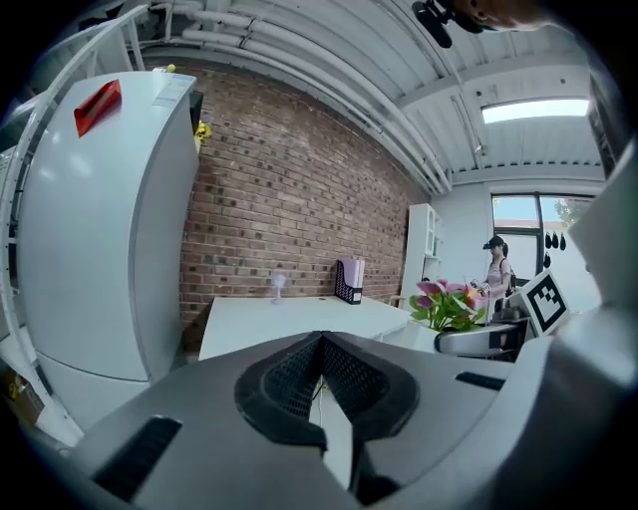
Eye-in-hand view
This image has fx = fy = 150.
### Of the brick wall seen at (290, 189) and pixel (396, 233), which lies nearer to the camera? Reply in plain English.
Pretty sure it's the brick wall seen at (290, 189).

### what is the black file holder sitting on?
the black file holder is on the white table.

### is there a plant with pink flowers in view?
yes, there's a plant with pink flowers and green leaves on the right.

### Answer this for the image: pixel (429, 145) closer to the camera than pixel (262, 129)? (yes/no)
No.

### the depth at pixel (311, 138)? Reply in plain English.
Roughly 1.07 m.

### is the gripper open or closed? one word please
closed

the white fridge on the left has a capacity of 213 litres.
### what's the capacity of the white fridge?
the white fridge has a capacity of 213 litres.

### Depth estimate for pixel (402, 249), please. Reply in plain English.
1.90 m, roughly.

